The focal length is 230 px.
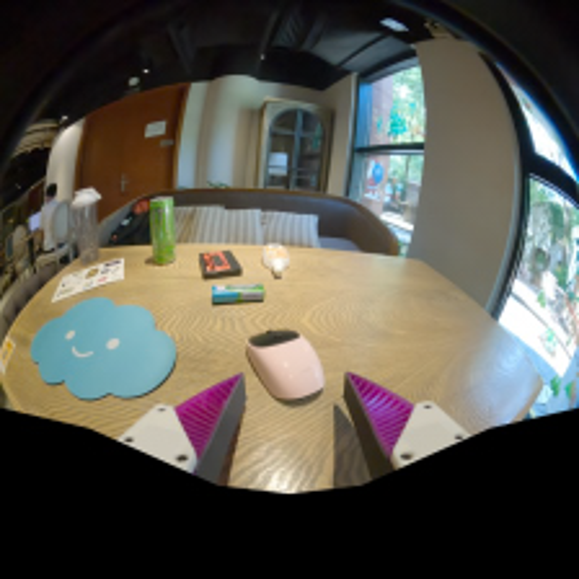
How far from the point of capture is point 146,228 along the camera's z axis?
1.158m

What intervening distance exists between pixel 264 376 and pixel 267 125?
2.613 metres

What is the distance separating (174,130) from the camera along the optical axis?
210.3 centimetres

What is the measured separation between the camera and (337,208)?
1.459 meters

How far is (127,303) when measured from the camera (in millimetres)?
312

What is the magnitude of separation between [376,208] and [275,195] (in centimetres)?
100.9

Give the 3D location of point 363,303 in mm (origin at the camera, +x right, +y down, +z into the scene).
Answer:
(133, 27, 396)

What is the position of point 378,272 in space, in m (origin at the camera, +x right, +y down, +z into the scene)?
(0.224, -0.041, 0.541)

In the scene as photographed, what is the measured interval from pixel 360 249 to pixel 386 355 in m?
1.160

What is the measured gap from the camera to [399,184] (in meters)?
1.539

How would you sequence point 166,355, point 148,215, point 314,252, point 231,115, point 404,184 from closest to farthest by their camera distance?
point 166,355
point 314,252
point 148,215
point 404,184
point 231,115

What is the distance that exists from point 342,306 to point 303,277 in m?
0.119

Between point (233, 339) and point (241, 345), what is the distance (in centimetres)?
1.5

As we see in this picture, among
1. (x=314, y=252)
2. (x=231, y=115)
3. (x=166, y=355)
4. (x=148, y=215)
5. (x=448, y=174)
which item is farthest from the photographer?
(x=231, y=115)

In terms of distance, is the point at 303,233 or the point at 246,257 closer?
the point at 246,257

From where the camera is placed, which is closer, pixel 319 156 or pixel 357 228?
pixel 357 228

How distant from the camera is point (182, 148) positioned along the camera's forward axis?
7.205 feet

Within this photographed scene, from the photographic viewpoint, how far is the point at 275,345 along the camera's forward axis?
24.1 centimetres

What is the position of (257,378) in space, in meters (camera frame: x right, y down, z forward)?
(-0.035, 0.096, 0.228)

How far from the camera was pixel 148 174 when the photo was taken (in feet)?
7.420

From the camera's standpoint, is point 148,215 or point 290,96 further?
point 290,96

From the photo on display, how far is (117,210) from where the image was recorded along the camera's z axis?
1086 millimetres

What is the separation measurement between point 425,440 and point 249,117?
3117 mm
